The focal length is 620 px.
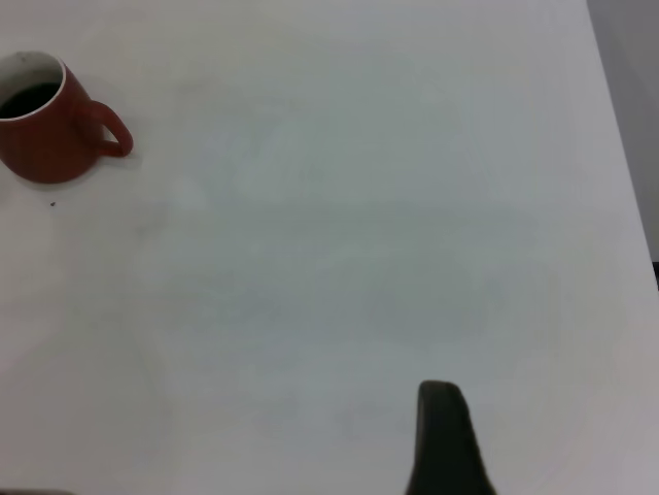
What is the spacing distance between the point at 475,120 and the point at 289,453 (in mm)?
363

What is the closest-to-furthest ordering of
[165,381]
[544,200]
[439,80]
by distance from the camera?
[165,381], [544,200], [439,80]

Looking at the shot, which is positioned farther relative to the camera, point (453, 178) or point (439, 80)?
point (439, 80)

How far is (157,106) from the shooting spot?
2.054 feet

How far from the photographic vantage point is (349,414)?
0.473 meters

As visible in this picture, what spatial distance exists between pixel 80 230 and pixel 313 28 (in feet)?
1.077

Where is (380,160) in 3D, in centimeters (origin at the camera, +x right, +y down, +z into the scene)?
(5.4, -8.8, 59.3)

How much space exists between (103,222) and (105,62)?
200 millimetres

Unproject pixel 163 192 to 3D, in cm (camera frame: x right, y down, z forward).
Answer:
(-14.7, -5.5, 57.5)

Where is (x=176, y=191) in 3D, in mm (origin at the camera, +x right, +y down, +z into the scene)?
(-135, -56, 575)

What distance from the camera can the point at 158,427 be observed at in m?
0.468

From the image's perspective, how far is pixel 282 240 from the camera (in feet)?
1.802

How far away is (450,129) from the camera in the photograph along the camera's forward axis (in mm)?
612

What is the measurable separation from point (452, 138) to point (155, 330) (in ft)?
1.074

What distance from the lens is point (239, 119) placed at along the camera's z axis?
0.618 metres

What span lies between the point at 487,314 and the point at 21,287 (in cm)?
38.7

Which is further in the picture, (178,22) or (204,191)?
(178,22)

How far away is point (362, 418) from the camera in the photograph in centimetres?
47.2

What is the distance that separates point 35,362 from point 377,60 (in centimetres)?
43.5

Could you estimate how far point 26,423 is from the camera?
0.470 m

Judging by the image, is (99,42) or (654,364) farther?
(99,42)

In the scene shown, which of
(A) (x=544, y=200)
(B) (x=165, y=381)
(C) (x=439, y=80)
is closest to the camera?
(B) (x=165, y=381)

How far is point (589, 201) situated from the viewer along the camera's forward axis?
56.9 cm
